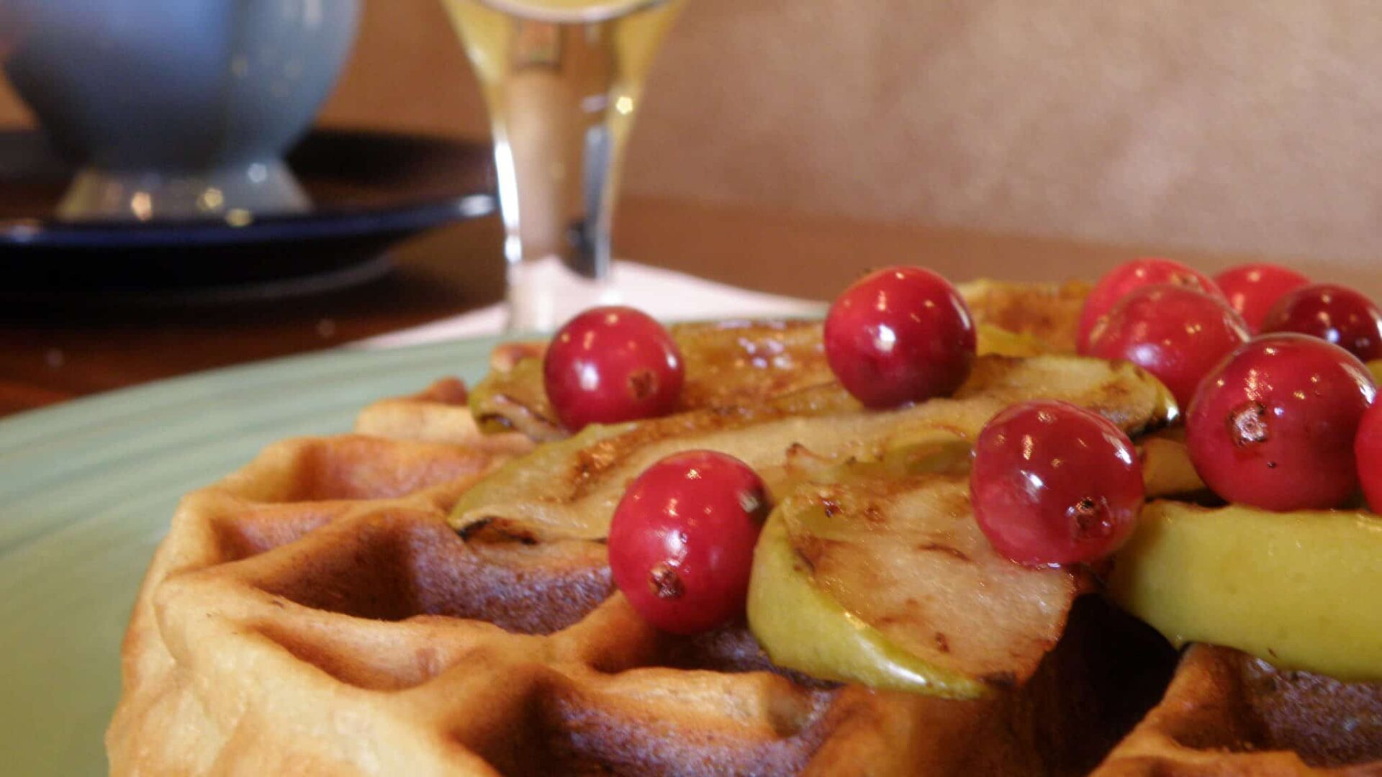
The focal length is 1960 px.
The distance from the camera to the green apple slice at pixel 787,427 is 183 mm.
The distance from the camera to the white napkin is 365 mm.
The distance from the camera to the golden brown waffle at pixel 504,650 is 166 mm.
